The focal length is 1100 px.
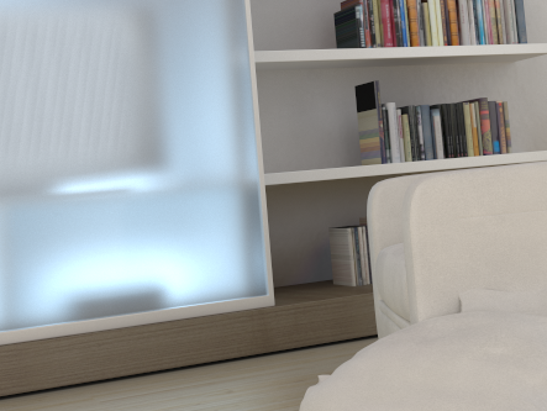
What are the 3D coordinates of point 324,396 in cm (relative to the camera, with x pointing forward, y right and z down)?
(244, 11, 42)

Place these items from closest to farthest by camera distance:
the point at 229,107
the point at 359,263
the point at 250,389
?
the point at 250,389 < the point at 229,107 < the point at 359,263

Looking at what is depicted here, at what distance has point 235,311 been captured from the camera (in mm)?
3846

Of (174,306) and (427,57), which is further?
(427,57)

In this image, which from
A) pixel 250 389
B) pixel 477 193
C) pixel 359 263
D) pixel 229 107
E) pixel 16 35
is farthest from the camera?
pixel 359 263

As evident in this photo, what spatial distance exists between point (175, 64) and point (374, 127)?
99 centimetres

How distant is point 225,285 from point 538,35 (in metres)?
2.23

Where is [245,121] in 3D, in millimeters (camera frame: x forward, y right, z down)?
(3870, -99, -296)

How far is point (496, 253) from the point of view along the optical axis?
2.54 metres

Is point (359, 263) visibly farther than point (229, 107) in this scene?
Yes

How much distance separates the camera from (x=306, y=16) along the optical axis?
4705 mm

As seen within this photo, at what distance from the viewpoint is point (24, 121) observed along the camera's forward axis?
3600 millimetres

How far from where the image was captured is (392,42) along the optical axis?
174 inches

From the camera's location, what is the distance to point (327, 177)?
4223 mm

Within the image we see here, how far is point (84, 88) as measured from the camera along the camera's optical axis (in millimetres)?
3670

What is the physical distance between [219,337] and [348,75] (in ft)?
4.90

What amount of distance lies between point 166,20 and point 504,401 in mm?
2032

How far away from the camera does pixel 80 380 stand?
3.63 meters

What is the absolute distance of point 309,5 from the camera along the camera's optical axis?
471cm

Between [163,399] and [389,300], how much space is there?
0.75 metres

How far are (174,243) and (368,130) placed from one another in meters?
1.09

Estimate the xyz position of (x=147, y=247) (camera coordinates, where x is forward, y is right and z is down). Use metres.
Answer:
(3.74, -0.42, 0.14)

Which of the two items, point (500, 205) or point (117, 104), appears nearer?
point (500, 205)
